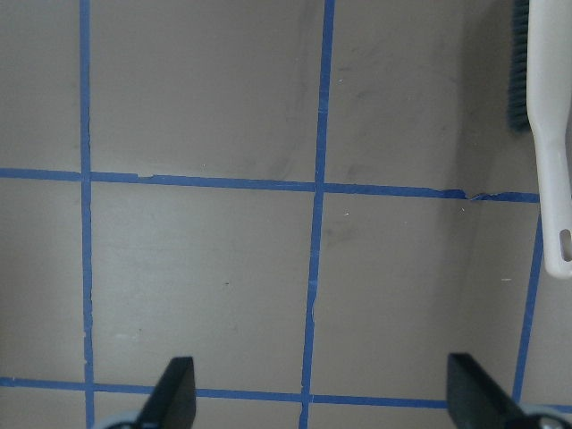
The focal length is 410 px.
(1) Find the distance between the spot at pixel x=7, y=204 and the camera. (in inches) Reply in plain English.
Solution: I'd estimate 17.3 in.
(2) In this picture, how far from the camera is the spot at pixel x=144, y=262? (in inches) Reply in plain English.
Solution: Close to 17.6 in.
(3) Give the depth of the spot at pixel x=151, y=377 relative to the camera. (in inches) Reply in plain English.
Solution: Roughly 18.4 in.
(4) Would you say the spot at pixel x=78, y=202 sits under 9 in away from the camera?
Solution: no
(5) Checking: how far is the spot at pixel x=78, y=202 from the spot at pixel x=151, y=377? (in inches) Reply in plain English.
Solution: Close to 8.3 in.
